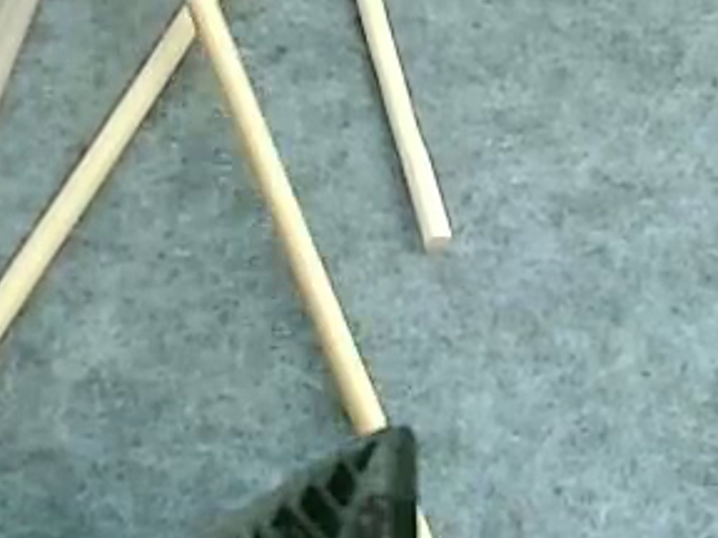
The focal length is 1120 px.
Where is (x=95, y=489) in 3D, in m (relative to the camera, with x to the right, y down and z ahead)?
(-0.043, 0.037, 0.196)

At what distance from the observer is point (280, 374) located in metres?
0.207

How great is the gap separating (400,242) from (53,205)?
0.066m

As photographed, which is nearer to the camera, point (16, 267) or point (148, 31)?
point (16, 267)

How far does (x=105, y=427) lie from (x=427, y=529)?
0.191 ft

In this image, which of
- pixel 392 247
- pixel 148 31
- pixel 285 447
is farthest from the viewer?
pixel 148 31

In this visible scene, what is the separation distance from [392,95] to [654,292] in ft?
0.226

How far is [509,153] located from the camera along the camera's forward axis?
234 mm

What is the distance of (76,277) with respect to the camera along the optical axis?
0.218 metres

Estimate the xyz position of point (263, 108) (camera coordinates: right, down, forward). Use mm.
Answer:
(-20, -34, 240)

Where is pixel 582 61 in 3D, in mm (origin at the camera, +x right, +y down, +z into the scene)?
(50, -47, 248)

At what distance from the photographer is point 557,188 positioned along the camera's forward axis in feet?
0.753

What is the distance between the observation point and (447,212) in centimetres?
22.6

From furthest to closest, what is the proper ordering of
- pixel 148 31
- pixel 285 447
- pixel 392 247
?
pixel 148 31 > pixel 392 247 > pixel 285 447

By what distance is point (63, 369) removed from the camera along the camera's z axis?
20.8cm

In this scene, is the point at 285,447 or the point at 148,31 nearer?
the point at 285,447

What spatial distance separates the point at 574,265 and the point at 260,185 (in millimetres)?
63

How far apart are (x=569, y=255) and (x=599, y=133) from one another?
3.3 centimetres

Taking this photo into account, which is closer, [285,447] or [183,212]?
[285,447]

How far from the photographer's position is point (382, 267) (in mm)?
219

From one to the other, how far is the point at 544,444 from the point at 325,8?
0.114 meters

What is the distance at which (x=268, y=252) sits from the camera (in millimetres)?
221

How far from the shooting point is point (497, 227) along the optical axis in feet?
0.735
